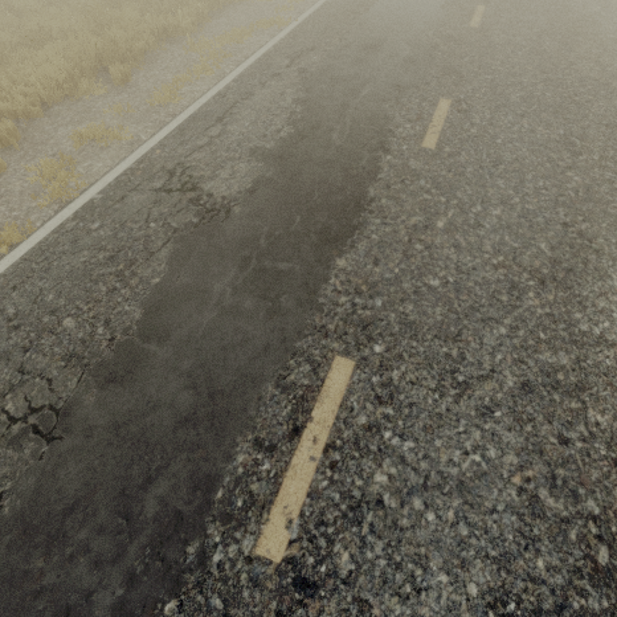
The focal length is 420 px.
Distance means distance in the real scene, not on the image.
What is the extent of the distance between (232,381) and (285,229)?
1.85 m

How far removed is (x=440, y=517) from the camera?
2824 mm

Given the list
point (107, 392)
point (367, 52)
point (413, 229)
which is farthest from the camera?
point (367, 52)

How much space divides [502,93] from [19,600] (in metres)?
8.04

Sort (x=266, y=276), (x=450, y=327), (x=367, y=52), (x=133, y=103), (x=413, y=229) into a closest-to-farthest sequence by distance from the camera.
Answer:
(x=450, y=327) → (x=266, y=276) → (x=413, y=229) → (x=133, y=103) → (x=367, y=52)

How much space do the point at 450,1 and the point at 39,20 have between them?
893 centimetres

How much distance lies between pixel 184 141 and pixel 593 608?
20.4 feet

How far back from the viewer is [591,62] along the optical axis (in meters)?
7.36

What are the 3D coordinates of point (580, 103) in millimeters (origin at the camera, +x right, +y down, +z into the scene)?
(4301, -3234, 6369)

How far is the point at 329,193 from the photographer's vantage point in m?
4.92

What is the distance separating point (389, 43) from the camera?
25.6 feet

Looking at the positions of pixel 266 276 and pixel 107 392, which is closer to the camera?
pixel 107 392

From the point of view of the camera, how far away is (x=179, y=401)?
10.9ft

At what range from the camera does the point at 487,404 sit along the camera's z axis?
3296 mm

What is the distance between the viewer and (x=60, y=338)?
376cm

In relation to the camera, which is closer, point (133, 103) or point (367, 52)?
point (133, 103)

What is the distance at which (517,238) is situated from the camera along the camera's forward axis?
444 cm

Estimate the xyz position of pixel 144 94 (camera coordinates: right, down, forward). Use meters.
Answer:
(-2.76, -3.64, 7.05)

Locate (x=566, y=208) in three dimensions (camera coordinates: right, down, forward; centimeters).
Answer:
(300, -117, 477)

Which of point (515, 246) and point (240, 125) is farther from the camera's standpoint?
point (240, 125)

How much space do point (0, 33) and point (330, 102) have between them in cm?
671

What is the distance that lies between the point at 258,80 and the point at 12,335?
5.47 metres

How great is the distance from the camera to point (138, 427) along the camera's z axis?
3224 mm
